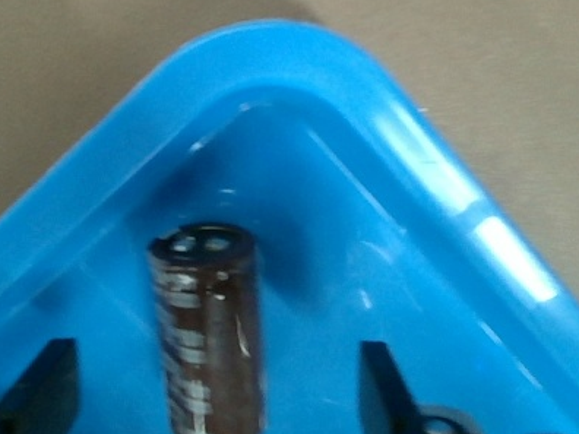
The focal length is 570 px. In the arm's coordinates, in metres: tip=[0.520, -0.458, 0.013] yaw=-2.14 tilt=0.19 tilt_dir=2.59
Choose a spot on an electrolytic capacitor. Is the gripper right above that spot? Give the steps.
Electrolytic capacitor: pixel (206, 338)
Where the gripper would land: (217, 379)
Error right in the picture ≈ -0.002 m
Error up in the picture ≈ 0.018 m
Picture right, in the arm's axes = (cos(yaw), sin(yaw)) = (cos(-2.14), sin(-2.14)) = (-0.539, -0.842)
Picture up, in the arm's axes = (-sin(yaw), cos(yaw)) = (0.842, -0.539)
Move = error right · picture right + error up · picture up = -0.002 · (-0.539, -0.842) + 0.018 · (0.842, -0.539) = (0.016, -0.008) m
Goal = tip + move = (0.520, -0.458) + (0.016, -0.008) = (0.536, -0.466) m
Distance to move = √(0.016² + (-0.008)²) = 0.018 m
Lined up (within 0.02 m)? 0.018 < 0.02, so yes
